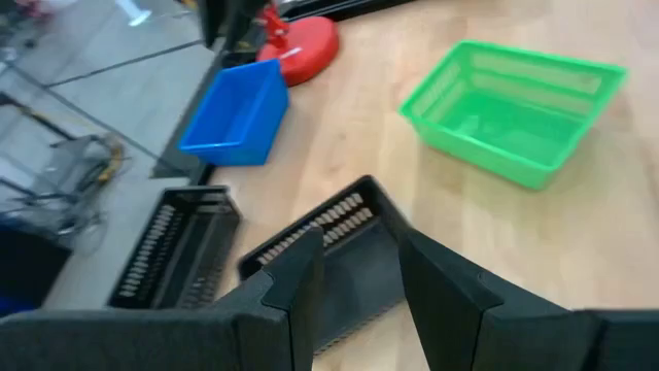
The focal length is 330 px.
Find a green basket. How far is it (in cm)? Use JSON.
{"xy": [505, 107], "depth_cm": 35.1}
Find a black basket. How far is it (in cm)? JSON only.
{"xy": [172, 271], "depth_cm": 41.4}
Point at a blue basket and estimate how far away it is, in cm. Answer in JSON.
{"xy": [234, 125], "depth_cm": 52.4}
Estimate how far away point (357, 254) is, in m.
0.33
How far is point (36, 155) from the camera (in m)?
2.63
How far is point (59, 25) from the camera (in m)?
4.59
